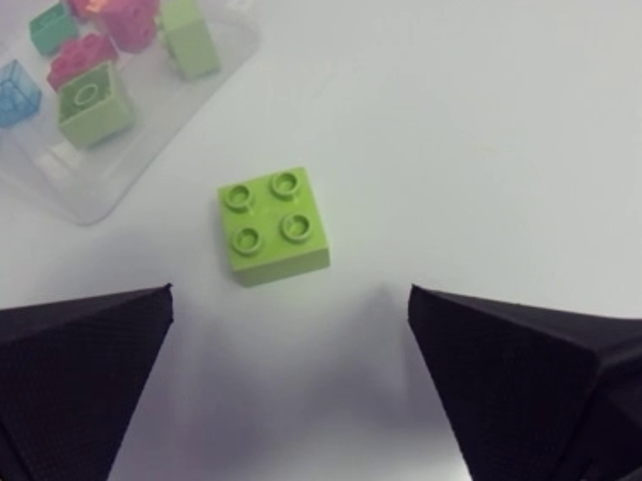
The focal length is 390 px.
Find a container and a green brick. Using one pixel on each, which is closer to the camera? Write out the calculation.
Container: pixel (0, 21), depth: about 24.8 cm
Green brick: pixel (274, 234), depth: about 12.3 cm
Compare the depths: 12.3 < 24.8
Closer: green brick
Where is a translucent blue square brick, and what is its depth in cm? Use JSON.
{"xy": [9, 94], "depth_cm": 18.4}
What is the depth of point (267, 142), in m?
0.165
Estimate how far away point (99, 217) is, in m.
0.156
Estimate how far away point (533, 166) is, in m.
0.144
